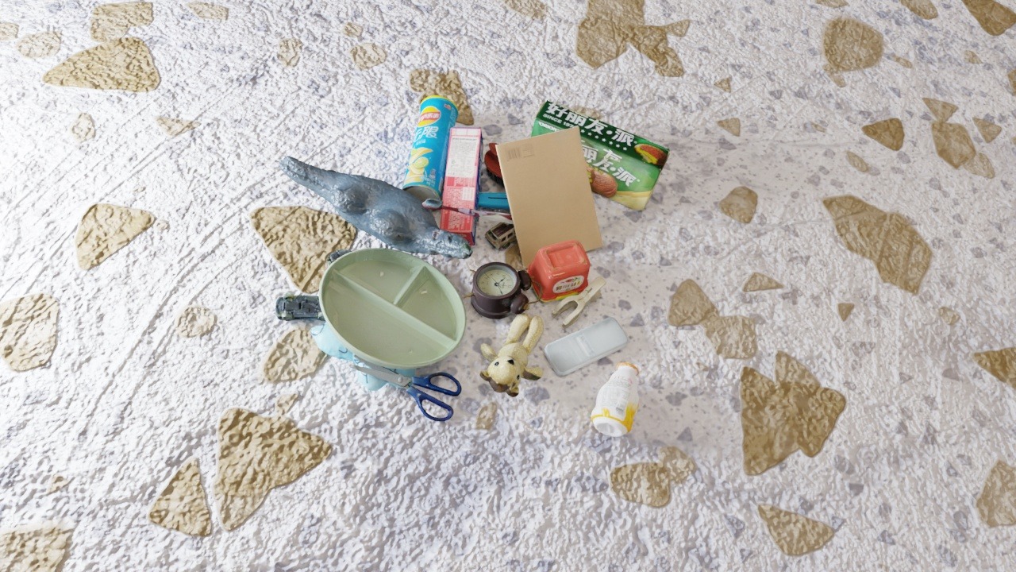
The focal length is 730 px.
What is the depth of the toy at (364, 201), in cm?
117.4
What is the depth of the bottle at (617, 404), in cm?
109.1
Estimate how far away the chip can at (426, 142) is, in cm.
128.7
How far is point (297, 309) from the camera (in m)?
1.107
